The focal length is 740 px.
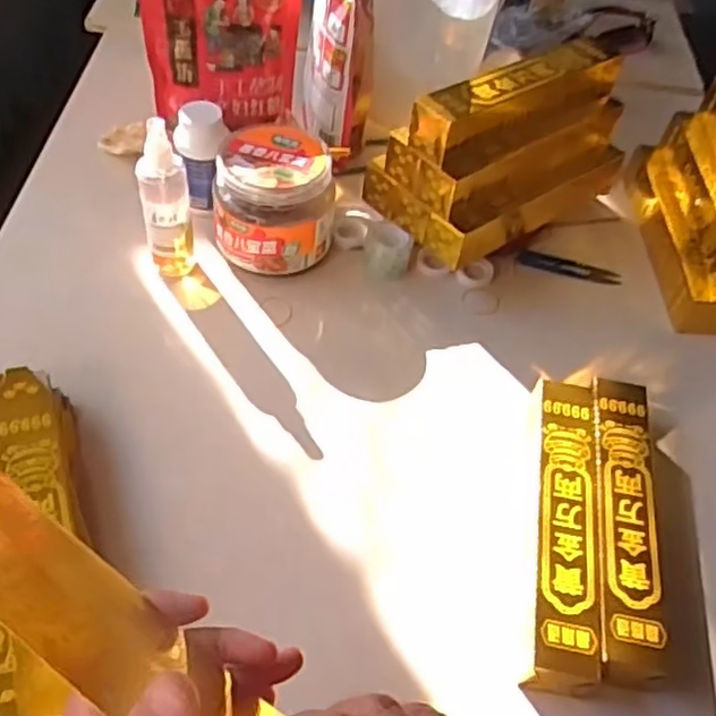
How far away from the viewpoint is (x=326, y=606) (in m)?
0.515

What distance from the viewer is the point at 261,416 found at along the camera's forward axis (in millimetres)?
607

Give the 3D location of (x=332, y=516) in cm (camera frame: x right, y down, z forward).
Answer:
(-2.0, 12.1, 55.9)

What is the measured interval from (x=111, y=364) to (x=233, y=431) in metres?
0.124

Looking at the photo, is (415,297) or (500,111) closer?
(500,111)

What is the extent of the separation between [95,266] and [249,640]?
1.545 feet

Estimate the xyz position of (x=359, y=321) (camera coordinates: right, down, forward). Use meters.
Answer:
(0.001, -0.033, 0.689)

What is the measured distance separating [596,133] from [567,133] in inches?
2.63

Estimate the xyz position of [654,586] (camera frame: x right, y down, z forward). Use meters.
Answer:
(0.200, 0.155, 0.502)

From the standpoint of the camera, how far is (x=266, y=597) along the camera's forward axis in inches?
20.31

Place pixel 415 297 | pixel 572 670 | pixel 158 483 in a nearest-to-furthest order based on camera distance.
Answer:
pixel 572 670 → pixel 158 483 → pixel 415 297

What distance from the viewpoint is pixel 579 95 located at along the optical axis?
71.1 centimetres

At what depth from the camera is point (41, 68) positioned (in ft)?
5.344

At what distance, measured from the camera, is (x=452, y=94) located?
64.0cm

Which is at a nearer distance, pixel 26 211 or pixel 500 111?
pixel 500 111

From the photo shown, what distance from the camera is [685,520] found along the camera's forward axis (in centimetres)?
58.9

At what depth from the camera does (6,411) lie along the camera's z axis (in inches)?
20.98

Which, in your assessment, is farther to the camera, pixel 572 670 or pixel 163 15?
pixel 163 15

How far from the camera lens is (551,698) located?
18.89 inches

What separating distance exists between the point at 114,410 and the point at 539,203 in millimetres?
459

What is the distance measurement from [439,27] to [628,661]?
0.621 metres

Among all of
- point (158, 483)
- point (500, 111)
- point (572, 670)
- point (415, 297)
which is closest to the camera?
point (572, 670)

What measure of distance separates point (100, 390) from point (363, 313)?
0.246 meters
